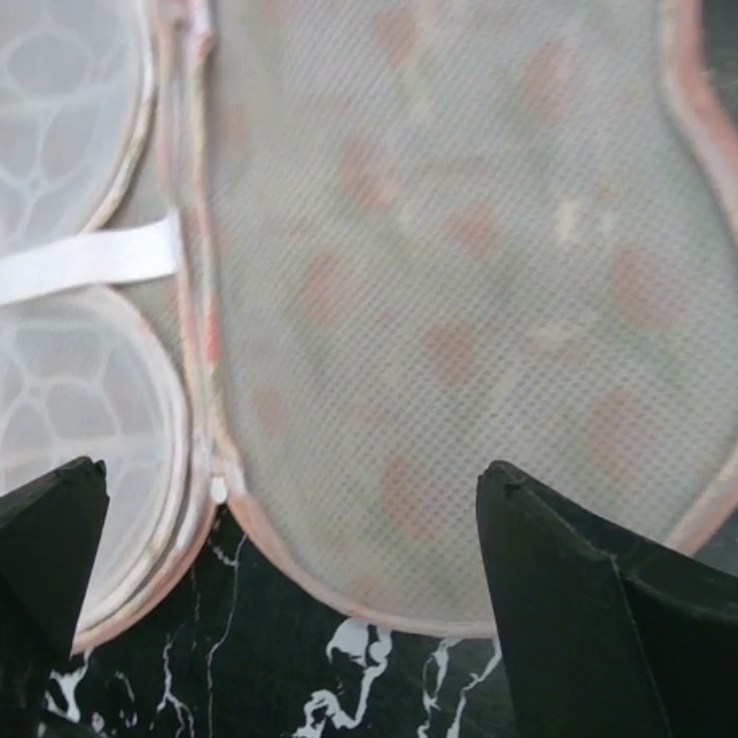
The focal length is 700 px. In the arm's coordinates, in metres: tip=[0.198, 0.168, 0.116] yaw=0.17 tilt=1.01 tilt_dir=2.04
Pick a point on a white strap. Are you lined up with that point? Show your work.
White strap: at (129, 256)
Going straight down, the gripper lands at: (424, 461)
Error right in the picture ≈ -0.116 m
Error up in the picture ≈ 0.084 m
Picture right, in the arm's axes = (cos(yaw), sin(yaw)) = (cos(0.17), sin(0.17)) = (0.986, 0.169)
Picture up, in the arm's axes = (-sin(yaw), cos(yaw)) = (-0.169, 0.986)
Move = error right · picture right + error up · picture up = -0.116 · (0.986, 0.169) + 0.084 · (-0.169, 0.986) = (-0.129, 0.063) m
Goal = tip + move = (0.198, 0.168) + (-0.129, 0.063) = (0.069, 0.231) m
Length of the move = √((-0.129)² + 0.063²) = 0.144 m
Lined up (within 0.02 m)? 0.144 ≥ 0.02, so no
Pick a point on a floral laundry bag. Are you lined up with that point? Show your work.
Floral laundry bag: at (338, 248)
Going straight down, the gripper lands at: (424, 461)
Error right in the picture ≈ -0.032 m
Error up in the picture ≈ 0.081 m
Picture right, in the arm's axes = (cos(yaw), sin(yaw)) = (cos(0.17), sin(0.17)) = (0.986, 0.169)
Picture up, in the arm's axes = (-sin(yaw), cos(yaw)) = (-0.169, 0.986)
Move = error right · picture right + error up · picture up = -0.032 · (0.986, 0.169) + 0.081 · (-0.169, 0.986) = (-0.045, 0.074) m
Goal = tip + move = (0.198, 0.168) + (-0.045, 0.074) = (0.153, 0.242) m
Length of the move = √((-0.045)² + 0.074²) = 0.087 m
Lined up (within 0.02 m)? 0.087 ≥ 0.02, so no
